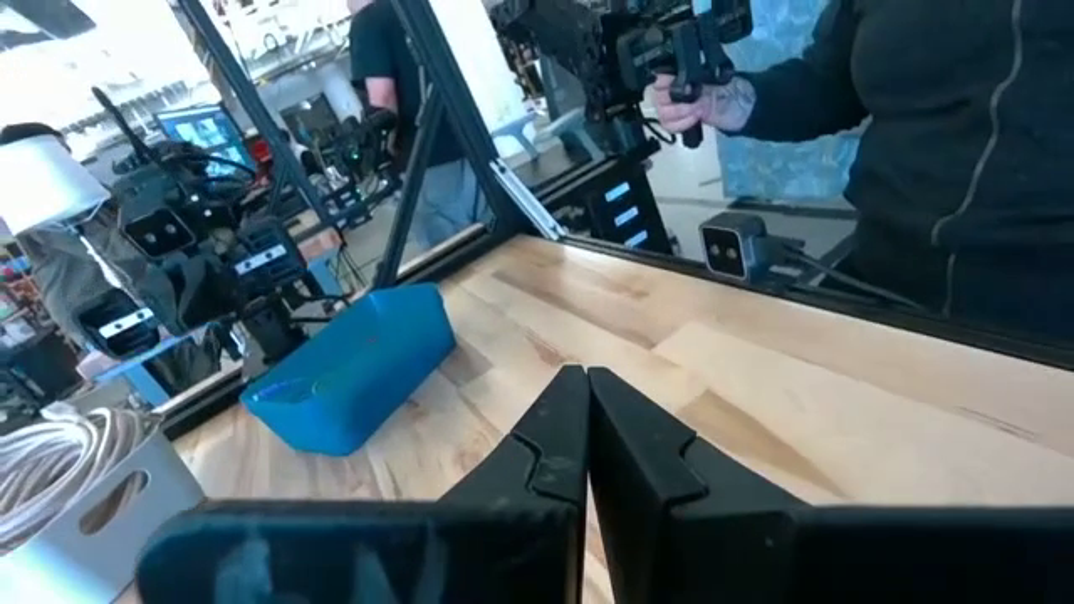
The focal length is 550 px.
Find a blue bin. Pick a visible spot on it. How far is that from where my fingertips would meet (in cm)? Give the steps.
Where the fingertips would meet: pixel (591, 401), depth: about 11.0 cm
Blue bin: pixel (358, 364), depth: about 50.1 cm
Ahead = object depth - fingertip depth = 50.1 - 11.0 = 39.1 cm
Right of the fingertips: about -17.8 cm
Down from the fingertips: about 3.5 cm
Distance = sqrt(ahead^2 + right^2 + down^2) = sqrt(39.1^2 + (-17.8)^2 + 3.5^2) = 43.1 cm
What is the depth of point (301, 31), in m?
2.941
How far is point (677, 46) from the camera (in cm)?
42.4
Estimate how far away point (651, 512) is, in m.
0.066
